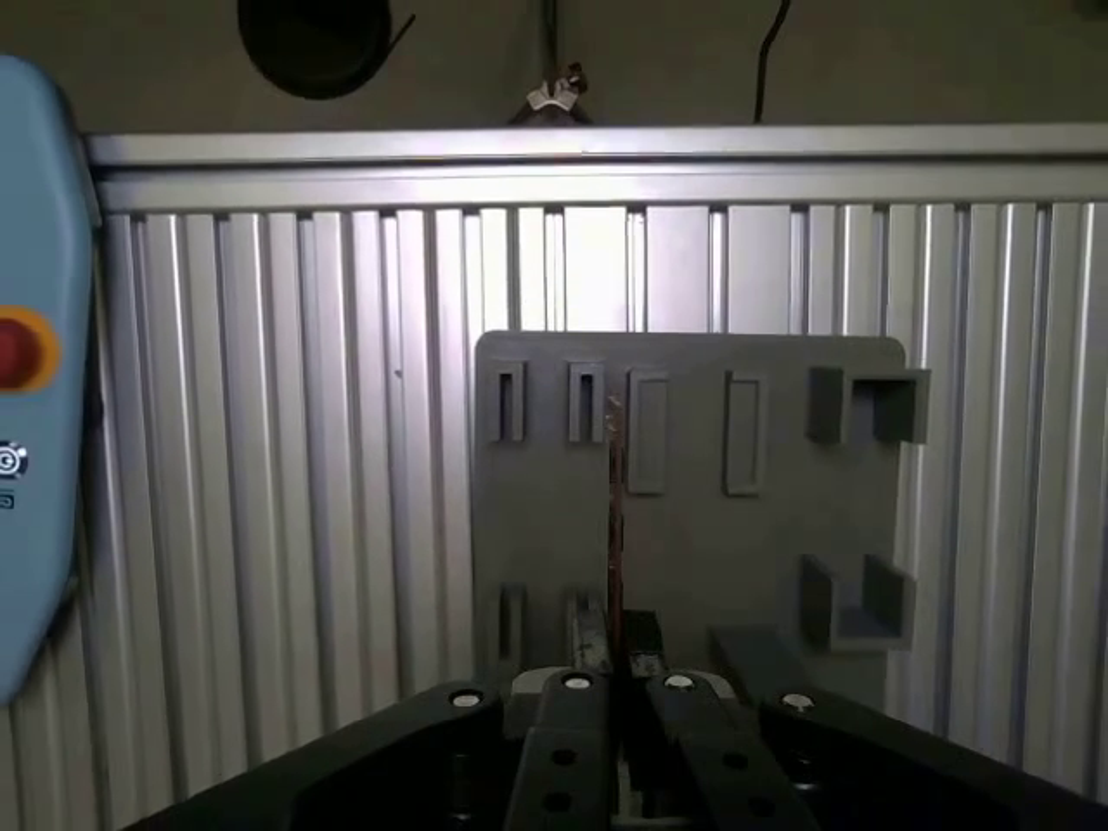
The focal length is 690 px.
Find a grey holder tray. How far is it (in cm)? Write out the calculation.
Position in the image: (764, 440)
Endpoints: (473, 502), (893, 521)
Size in pixels = √((893 - 473)² + (521 - 502)²) = 420 px
True size ≈ 20.5 cm
Distance from the camera = focal length × true size / size in pixels = 690 × 20.5 / 420 = 33.7 cm
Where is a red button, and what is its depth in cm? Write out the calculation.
Position in the image: (21, 350)
Endpoints: (21, 322), (21, 385)
Size in pixels = 385 - 322 = 63 px
True size ≈ 2.7 cm
Distance from the camera = focal length × true size / size in pixels = 690 × 2.7 / 63 = 29.6 cm
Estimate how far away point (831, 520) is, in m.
0.33
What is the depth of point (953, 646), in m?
0.35
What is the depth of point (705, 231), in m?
0.33
